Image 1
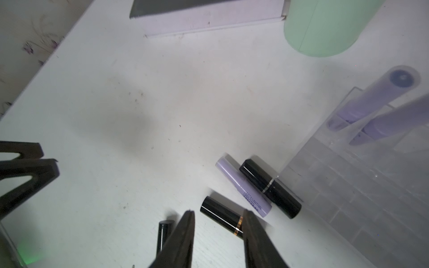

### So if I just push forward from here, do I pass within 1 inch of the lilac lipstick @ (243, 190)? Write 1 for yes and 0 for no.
0

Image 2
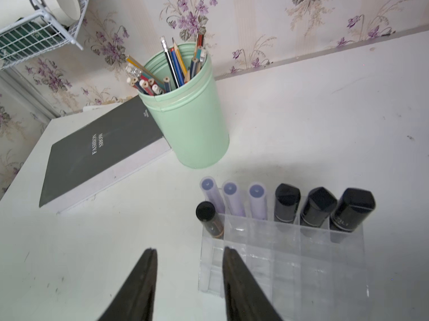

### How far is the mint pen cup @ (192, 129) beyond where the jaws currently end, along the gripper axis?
7.3 inches

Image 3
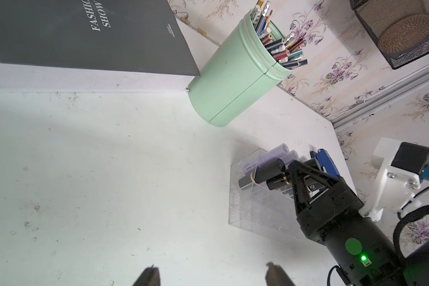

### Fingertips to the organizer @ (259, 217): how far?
12.1 inches

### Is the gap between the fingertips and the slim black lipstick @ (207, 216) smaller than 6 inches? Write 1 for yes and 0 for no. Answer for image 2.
1

